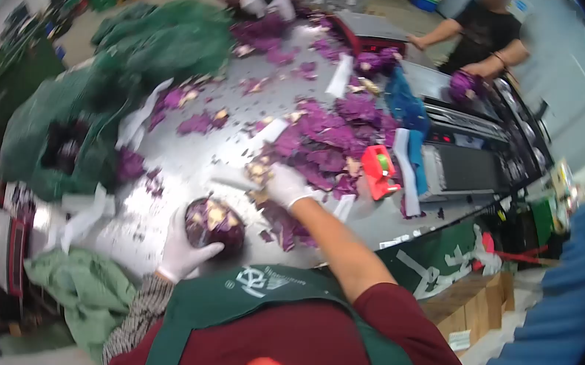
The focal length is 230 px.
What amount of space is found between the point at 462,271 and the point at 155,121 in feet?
7.257

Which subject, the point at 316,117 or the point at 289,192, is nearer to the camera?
the point at 289,192

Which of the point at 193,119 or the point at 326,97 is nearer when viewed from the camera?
the point at 193,119

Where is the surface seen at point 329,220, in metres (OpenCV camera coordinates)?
(0.062, 0.065, 0.378)

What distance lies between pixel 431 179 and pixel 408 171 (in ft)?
0.258

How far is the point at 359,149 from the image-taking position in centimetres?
60.6

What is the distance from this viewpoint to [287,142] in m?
0.592

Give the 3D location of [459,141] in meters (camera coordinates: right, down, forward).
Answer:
(0.524, -0.127, 0.559)

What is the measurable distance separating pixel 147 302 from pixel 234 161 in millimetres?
397

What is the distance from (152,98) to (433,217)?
3.105ft

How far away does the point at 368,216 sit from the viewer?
57.4cm

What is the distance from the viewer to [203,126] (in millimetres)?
597

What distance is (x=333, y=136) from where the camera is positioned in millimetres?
607

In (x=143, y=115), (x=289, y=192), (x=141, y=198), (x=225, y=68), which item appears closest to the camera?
(x=289, y=192)

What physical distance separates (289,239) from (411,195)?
36.1cm

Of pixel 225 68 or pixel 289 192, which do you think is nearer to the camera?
pixel 289 192

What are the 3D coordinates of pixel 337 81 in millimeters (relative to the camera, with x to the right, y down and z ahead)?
(158, -350, 717)

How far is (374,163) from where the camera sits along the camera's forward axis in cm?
55.3

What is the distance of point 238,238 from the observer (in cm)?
41.7

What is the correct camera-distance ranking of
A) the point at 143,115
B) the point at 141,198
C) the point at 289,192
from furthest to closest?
1. the point at 143,115
2. the point at 141,198
3. the point at 289,192

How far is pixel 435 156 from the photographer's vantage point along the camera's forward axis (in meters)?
0.537

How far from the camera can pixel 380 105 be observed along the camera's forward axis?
71.1 centimetres

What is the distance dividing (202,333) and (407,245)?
153.2cm
